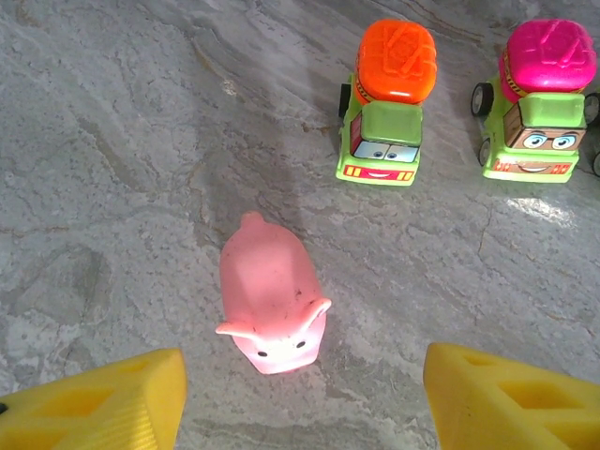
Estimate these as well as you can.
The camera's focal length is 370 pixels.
- With pixel rows counted downward from the top edge, which has the smaller row number, the orange-topped truck near 388,86 or the pink pig toy near 276,307?
- The orange-topped truck.
- To set a block down between the orange-topped truck near 388,86 and the pink pig toy near 276,307 in the image, which side of the orange-topped truck near 388,86 should it go on, left or right?
- Left.
- In a mirror-image copy of the picture, is the orange-topped truck near 388,86 farther left than the pink pig toy near 276,307?
- Yes.
